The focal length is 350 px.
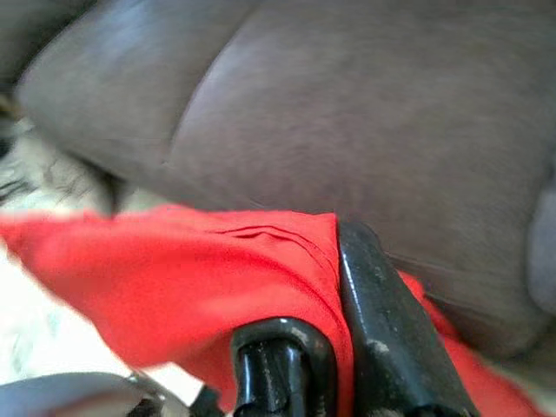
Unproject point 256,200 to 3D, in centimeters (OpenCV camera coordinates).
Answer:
(-2.3, -0.6, 43.0)

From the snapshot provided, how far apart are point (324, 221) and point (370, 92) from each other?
1.137ft

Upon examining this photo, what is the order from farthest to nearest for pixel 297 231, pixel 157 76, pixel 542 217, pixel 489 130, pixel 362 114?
pixel 157 76, pixel 362 114, pixel 489 130, pixel 542 217, pixel 297 231

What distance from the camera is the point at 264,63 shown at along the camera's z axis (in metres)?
0.489

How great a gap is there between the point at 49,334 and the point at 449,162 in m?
1.042

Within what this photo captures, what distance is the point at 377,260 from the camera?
68mm

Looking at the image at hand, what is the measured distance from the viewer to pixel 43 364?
883mm

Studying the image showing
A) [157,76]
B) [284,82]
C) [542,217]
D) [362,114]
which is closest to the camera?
[542,217]

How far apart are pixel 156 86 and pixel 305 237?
1.883 ft

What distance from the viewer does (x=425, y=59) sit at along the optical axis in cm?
38.9

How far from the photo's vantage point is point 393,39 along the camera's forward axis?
42.0 centimetres

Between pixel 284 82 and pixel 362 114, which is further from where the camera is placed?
pixel 284 82

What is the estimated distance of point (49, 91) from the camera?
789 millimetres

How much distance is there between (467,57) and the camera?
37.3cm

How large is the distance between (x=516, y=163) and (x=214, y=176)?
33.7 centimetres

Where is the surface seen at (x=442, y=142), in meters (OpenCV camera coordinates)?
(0.159, -0.059, 0.334)

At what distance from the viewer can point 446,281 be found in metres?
0.312

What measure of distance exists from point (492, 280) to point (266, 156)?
26.1 cm

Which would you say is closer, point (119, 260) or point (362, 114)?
point (119, 260)

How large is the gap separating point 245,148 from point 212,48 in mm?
235

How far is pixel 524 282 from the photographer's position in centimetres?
27.1

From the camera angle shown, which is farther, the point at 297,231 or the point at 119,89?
the point at 119,89

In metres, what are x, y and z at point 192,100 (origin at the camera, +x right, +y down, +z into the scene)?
(-0.127, -0.159, 0.533)
